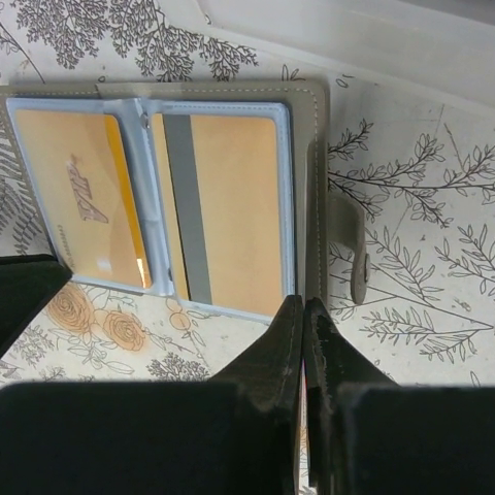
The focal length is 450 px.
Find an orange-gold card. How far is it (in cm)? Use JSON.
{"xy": [70, 139], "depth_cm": 19.3}
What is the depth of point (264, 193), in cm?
17.4
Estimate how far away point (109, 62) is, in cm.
18.7
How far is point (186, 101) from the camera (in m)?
0.173
